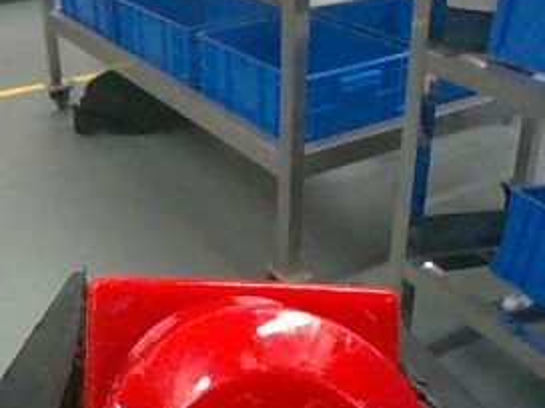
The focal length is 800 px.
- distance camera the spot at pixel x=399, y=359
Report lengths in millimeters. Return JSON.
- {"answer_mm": 87}
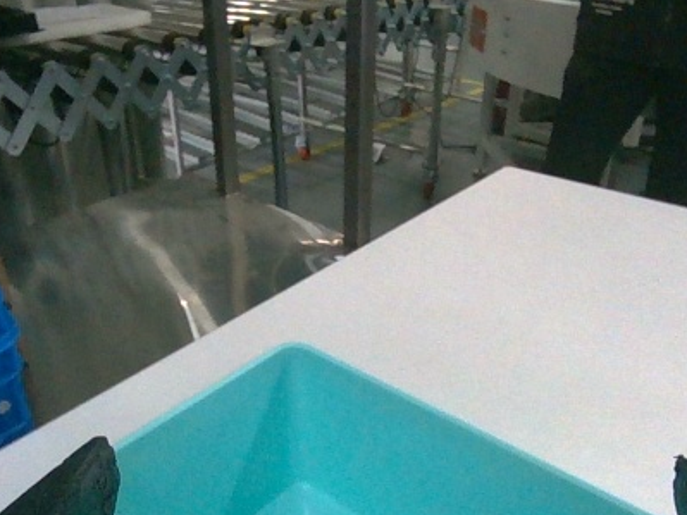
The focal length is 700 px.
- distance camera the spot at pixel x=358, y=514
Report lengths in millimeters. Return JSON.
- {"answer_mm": 407}
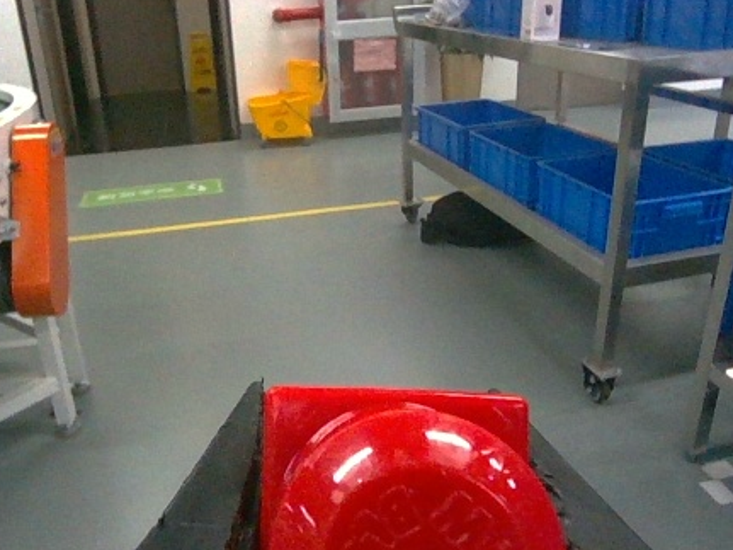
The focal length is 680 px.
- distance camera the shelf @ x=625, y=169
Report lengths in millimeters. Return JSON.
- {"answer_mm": 1655}
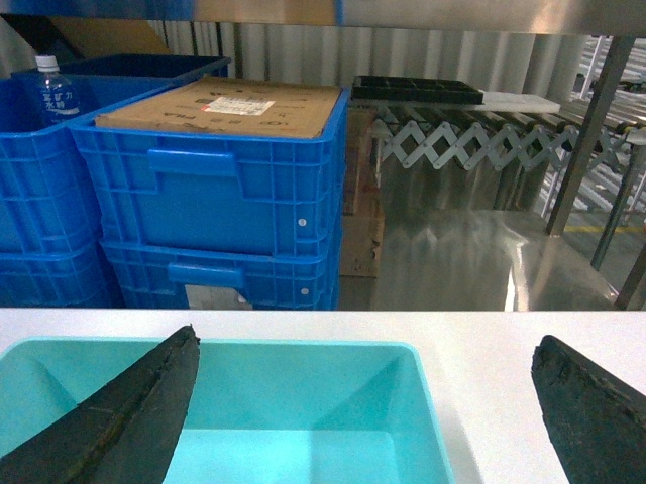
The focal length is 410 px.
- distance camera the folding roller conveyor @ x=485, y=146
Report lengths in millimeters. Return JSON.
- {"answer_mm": 1395}
